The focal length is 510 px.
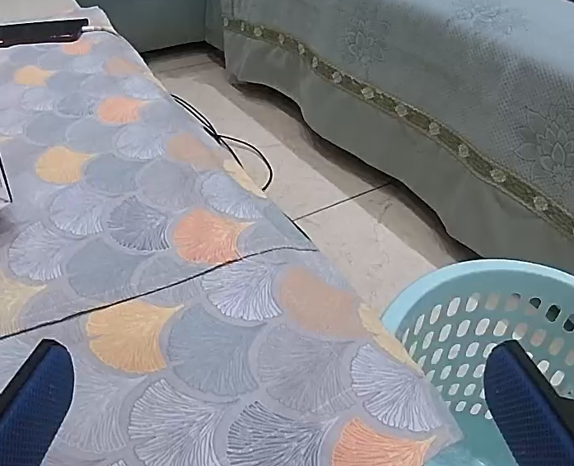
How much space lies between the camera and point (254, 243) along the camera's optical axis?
0.303 metres

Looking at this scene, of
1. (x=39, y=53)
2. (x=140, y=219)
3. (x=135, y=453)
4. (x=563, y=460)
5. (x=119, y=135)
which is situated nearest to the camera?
(x=563, y=460)

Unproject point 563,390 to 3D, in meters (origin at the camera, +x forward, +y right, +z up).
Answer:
(0.427, 0.269, -0.156)

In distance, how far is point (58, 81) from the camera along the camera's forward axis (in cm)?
47.2

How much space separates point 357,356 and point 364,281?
24.11 inches

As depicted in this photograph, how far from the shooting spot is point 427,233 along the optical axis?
0.947m

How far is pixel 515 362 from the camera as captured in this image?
0.098m

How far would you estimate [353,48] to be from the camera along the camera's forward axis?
37.35 inches

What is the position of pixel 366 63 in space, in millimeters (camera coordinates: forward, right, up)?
(936, 153, 326)

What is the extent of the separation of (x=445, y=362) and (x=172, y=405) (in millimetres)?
301

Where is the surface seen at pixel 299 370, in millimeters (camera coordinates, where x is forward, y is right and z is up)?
(236, 6, -65)

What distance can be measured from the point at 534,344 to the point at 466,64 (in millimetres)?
491

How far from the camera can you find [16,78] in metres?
0.476

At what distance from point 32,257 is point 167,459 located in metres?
0.156

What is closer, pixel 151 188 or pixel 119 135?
pixel 151 188

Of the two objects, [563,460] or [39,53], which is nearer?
[563,460]

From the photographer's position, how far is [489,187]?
2.598 feet

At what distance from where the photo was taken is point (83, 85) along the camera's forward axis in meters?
0.466

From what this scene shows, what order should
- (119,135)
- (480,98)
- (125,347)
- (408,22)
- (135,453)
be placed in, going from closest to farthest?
(135,453) < (125,347) < (119,135) < (480,98) < (408,22)

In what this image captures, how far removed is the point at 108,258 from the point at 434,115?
701mm

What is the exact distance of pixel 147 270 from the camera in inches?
10.98

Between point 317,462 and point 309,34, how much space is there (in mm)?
998

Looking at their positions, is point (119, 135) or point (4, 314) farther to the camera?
point (119, 135)
